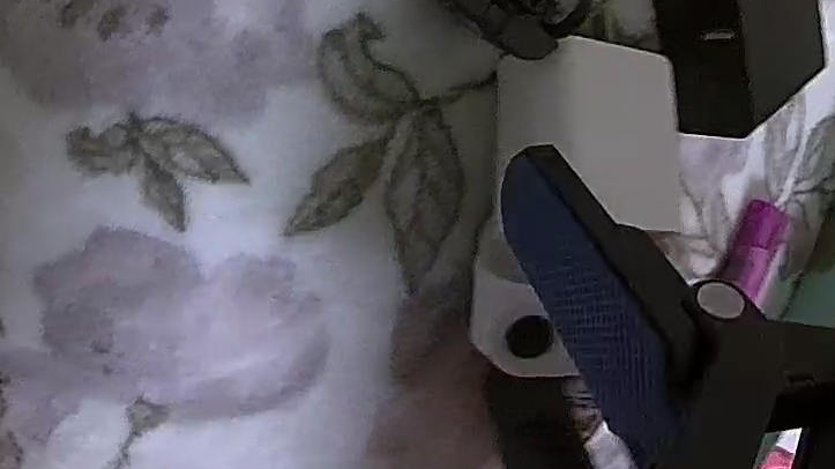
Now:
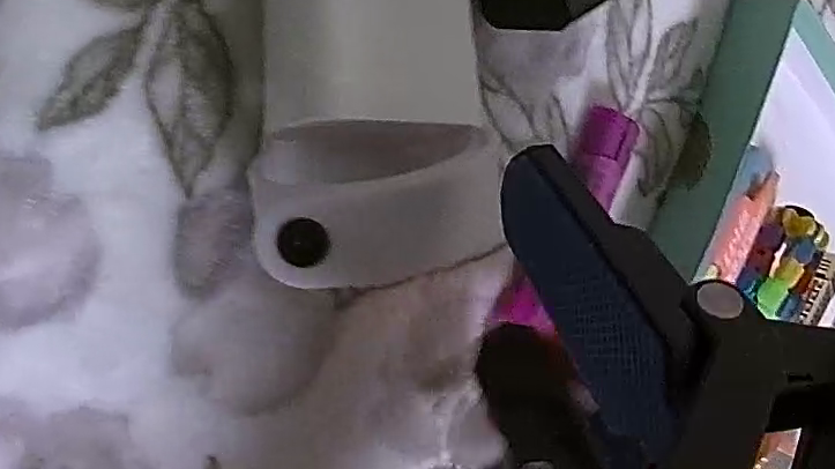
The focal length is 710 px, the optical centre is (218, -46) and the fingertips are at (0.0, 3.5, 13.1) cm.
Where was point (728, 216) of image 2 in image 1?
out of view
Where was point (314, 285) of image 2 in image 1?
[535, 375]
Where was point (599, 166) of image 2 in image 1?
[752, 256]
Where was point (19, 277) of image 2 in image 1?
[246, 369]
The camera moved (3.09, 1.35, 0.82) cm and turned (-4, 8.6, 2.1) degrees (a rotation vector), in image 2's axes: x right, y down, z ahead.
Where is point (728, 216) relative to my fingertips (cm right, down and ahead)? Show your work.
Same point in image 1: out of view, so can't triangulate
Depth by eye: about 18.2 cm
Right of the camera: about 17.2 cm
Down from the camera: about 8.8 cm
Offset = (right, down, depth) - fingertips = (17.2, 8.8, 18.2) - (0.0, 3.5, 13.1) = (17.2, 5.3, 5.1) cm
If I closed now, would that point be between the fingertips? no
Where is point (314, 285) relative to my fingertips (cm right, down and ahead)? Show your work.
Same point in image 1: (535, 375)
Lens distortion: too large to triangulate
Depth by eye: about 11.5 cm
Right of the camera: about 1.7 cm
Down from the camera: about 5.9 cm
Offset = (right, down, depth) - fingertips = (1.7, 5.9, 11.5) - (0.0, 3.5, 13.1) = (1.7, 2.4, -1.6) cm
If I closed now, would that point be between the fingertips? no
